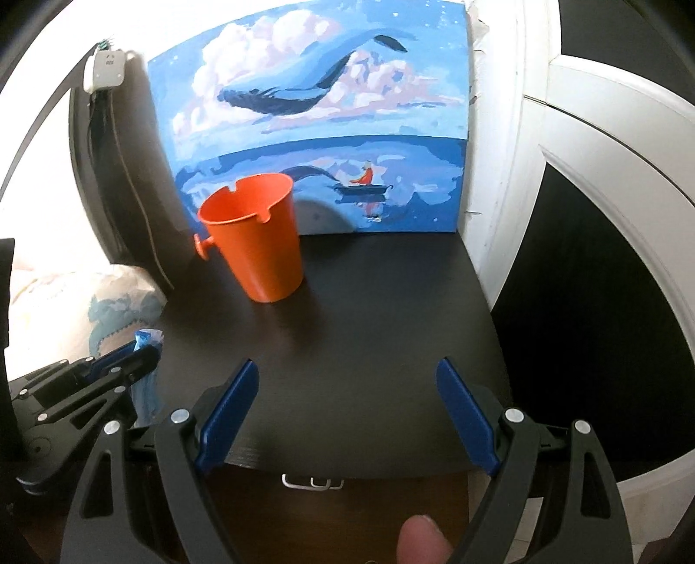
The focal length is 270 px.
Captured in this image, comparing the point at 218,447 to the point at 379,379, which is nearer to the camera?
the point at 218,447

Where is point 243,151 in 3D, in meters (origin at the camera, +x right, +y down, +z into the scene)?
(-0.162, -0.222, 0.353)

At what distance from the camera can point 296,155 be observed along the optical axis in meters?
0.360

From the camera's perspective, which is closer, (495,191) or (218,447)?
(218,447)

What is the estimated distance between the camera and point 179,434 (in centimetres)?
6.0

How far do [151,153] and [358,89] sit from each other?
40.7 centimetres

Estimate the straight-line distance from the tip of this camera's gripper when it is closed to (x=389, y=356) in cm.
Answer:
17.8

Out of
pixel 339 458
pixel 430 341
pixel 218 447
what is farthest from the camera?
pixel 430 341

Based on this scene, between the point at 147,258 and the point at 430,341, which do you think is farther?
the point at 147,258

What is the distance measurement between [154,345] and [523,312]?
489 millimetres

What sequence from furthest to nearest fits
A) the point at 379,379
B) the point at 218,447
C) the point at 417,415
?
the point at 379,379
the point at 417,415
the point at 218,447

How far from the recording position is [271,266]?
1.038 ft

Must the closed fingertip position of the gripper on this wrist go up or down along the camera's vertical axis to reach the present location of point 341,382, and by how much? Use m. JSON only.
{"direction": "down", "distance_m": 0.059}

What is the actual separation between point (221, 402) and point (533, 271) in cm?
42.8

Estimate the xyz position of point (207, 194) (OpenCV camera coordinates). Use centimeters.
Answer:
(-24.7, -17.5, 40.4)

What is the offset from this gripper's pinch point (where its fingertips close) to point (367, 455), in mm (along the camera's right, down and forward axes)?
(18, 120, 97)

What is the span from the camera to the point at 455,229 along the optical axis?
0.434 m

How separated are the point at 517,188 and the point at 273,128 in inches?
15.53

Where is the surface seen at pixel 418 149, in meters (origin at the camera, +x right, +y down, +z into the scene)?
(0.103, -0.210, 0.343)

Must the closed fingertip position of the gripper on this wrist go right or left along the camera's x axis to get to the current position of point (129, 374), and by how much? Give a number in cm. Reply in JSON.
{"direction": "left", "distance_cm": 13.3}

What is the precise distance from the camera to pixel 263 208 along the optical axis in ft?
1.174

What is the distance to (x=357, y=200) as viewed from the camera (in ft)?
1.341

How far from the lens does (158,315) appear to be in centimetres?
39.2

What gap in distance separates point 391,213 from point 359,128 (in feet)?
0.490

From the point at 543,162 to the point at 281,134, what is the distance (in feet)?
1.244

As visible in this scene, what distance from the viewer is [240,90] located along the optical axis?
0.926 ft

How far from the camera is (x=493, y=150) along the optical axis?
0.355 metres
